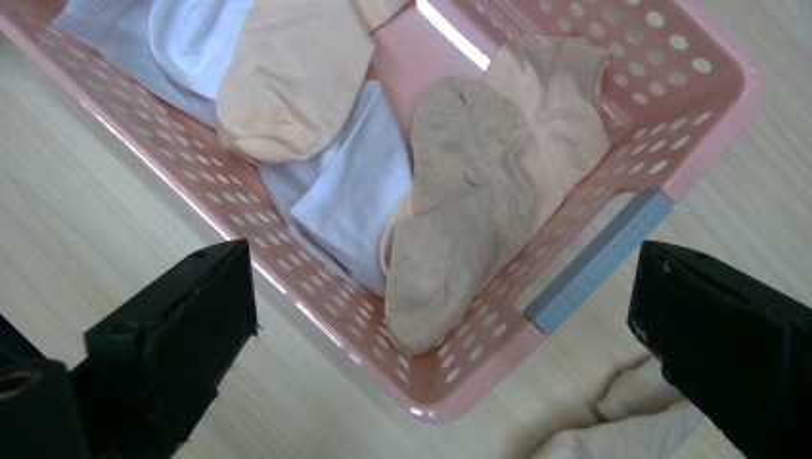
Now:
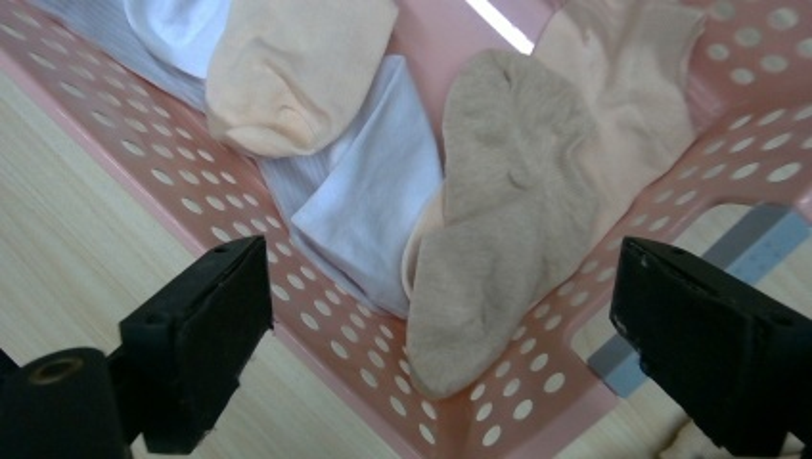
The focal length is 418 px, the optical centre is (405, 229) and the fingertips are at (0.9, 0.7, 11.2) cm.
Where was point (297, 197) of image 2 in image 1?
[292, 196]
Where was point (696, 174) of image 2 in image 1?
[608, 173]
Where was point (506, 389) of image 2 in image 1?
[465, 342]
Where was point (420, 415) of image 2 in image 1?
[396, 363]
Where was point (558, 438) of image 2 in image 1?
[499, 369]
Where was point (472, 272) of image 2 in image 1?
[436, 252]
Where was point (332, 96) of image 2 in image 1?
[322, 113]
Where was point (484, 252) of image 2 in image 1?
[446, 236]
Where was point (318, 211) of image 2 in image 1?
[312, 204]
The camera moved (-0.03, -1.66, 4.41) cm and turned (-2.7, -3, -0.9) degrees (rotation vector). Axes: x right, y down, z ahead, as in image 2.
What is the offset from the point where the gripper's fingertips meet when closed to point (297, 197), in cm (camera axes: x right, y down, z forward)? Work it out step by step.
In image 1: (292, 196)
Lens distortion: small
Corrected for the turn = (292, 196) rotated by (2.7, 3, 0.9) degrees = (315, 175)
Parallax in y = 175 − 197 = -22 px
Pixels from centre = 175 − 229 = -54 px
Depth = (focal length × move down − pixels from centre × move ahead) / parallax = (418 × (-1.66) − (-54) × 4.41) / (-22) = (-693.88 − (-238.14)) / (-22) = -455.74 / (-22) = 20.7 cm
Right of the camera = (x − centre x) × depth / focal length = (297 − 405) × 20.7 / 418 = -5.3 cm
Down from the camera = (y − centre y) × depth / focal length = (197 − 229) × 20.7 / 418 = -1.6 cm
Offset = (right, down, depth) − fingertips = (-5.3, -1.6, 20.7) − (0.9, 0.7, 11.2) = (-6.2, -2.3, 9.5) cm
Between the fingers? no
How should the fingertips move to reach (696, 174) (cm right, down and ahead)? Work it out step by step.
In image 1: (608, 173)
Lens distortion: small
Corrected for the turn = (608, 173) rotated by (2.7, 3, 0.9) degrees = (638, 154)
Parallax in x = 638 − 696 = -58 px
Pixels from centre = 638 − 405 = 233 px
Depth = (focal length × move right − pixels from centre × move ahead) / parallax = (418 × (-0.03) − 233 × 4.41) / (-58) = (-12.54 − 1027.53) / (-58) = -1040.07 / (-58) = 17.9 cm
Right of the camera = (x − centre x) × depth / focal length = (696 − 405) × 17.9 / 418 = 12.5 cm
Down from the camera = (y − centre y) × depth / focal length = (174 − 229) × 17.9 / 418 = -2.4 cm
Offset = (right, down, depth) − fingertips = (12.5, -2.4, 17.9) − (0.9, 0.7, 11.2) = (11.6, -3.1, 6.7) cm
Between the fingers? no
